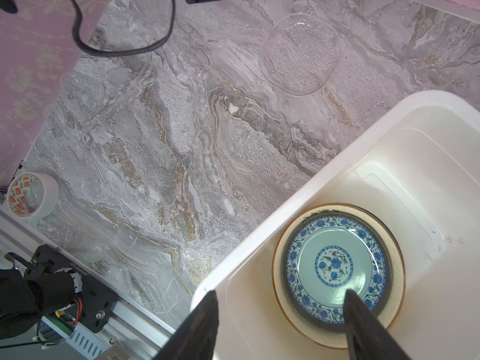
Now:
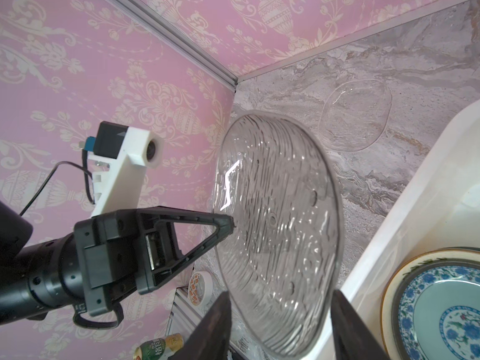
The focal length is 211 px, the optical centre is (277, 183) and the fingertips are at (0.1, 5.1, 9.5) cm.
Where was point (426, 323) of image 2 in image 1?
[307, 256]
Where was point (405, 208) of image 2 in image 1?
[335, 170]
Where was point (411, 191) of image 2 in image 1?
[345, 156]
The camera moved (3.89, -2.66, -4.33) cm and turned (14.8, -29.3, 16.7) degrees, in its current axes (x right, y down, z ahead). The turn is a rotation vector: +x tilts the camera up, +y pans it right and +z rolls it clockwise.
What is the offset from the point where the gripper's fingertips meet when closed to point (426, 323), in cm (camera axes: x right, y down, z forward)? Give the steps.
Match in image 1: (307, 256)
Lens distortion: small
With the camera's turn undone = (307, 256) rotated by (-14.8, 29.3, -16.7) degrees = (498, 322)
Disparity in x = 498 - 426 = 72 px
Pixels from centre = 498 - 277 = 221 px
Depth = (focal length · move right - pixels from centre · move ahead) / disparity = (211 · 3.89 - 221 · (-4.33)) / 72 = (820.79 - (-956.93)) / 72 = 1777.72 / 72 = 24.7 cm
Right of the camera ≈ 17.5 cm
Down from the camera ≈ 15.3 cm
From the fingertips = (right, down, depth) - fingertips = (17.5, 15.3, 24.7) - (0.1, 5.1, 9.5) = (17.4, 10.2, 15.2) cm
Would the fingertips close on that exact spot? no
